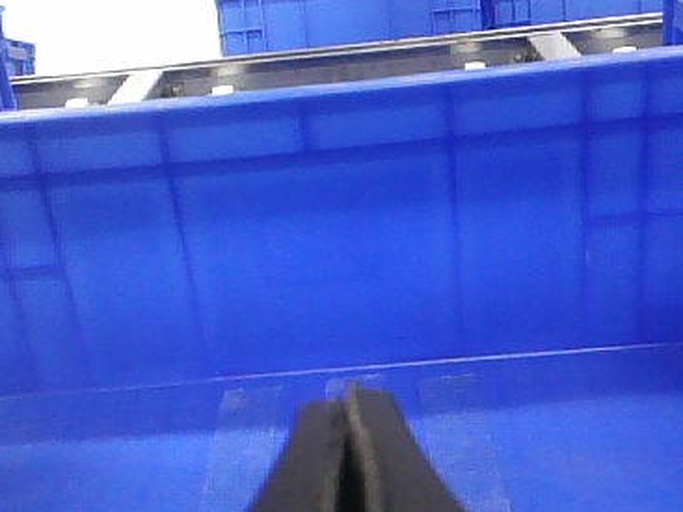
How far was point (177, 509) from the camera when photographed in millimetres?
422

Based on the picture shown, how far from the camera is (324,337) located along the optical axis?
49.3 cm

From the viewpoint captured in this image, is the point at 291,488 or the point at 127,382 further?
the point at 127,382

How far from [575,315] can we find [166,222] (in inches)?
8.61

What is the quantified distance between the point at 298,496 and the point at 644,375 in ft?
1.373

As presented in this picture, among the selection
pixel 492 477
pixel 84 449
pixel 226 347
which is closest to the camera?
pixel 492 477

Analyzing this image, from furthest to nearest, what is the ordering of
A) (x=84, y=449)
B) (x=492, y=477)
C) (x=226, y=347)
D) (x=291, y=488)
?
(x=226, y=347)
(x=84, y=449)
(x=492, y=477)
(x=291, y=488)

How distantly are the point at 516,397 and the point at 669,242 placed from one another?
110 millimetres

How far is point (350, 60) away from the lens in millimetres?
1106

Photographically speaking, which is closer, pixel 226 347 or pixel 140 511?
pixel 140 511

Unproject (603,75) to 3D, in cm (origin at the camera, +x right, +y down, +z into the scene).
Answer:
(12.3, -8.5, 42.9)

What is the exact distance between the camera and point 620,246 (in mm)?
468

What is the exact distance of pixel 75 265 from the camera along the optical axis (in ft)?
1.554

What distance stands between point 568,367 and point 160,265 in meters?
0.219

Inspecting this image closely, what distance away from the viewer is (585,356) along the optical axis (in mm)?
492

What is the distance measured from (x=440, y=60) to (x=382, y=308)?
2.235 feet

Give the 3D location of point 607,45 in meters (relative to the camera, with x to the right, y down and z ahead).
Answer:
(0.317, -0.251, 1.090)

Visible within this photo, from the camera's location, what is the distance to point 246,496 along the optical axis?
0.425 metres

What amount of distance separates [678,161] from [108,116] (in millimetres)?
276

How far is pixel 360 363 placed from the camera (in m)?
0.500

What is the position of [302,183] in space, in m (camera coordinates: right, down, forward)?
(-0.019, -0.036, 0.452)

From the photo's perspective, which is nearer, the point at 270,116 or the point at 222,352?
the point at 270,116

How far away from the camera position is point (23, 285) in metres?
0.480
